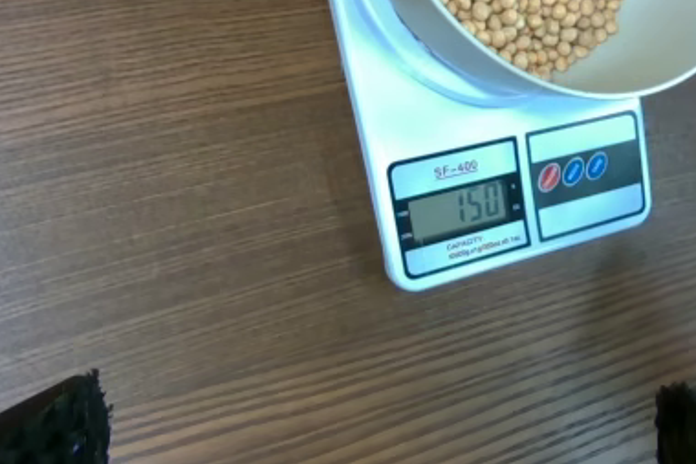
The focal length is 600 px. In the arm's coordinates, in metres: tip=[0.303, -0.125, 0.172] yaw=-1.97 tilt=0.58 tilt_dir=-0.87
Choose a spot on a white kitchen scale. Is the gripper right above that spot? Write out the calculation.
White kitchen scale: pixel (385, 79)
Where the gripper would land: (278, 293)
Error right in the picture ≈ 0.043 m
Error up in the picture ≈ 0.096 m
Picture right, in the arm's axes = (cos(yaw), sin(yaw)) = (cos(-1.97), sin(-1.97)) = (-0.389, -0.921)
Picture up, in the arm's axes = (-sin(yaw), cos(yaw)) = (0.921, -0.389)
Move = error right * picture right + error up * picture up = 0.043 * (-0.389, -0.921) + 0.096 * (0.921, -0.389) = (0.072, -0.077) m
Goal = tip + move = (0.303, -0.125) + (0.072, -0.077) = (0.375, -0.202) m
Distance to move = sqrt(0.072^2 + (-0.077)^2) = 0.105 m
Lined up (within 0.02 m)? 0.105 >= 0.02, so no
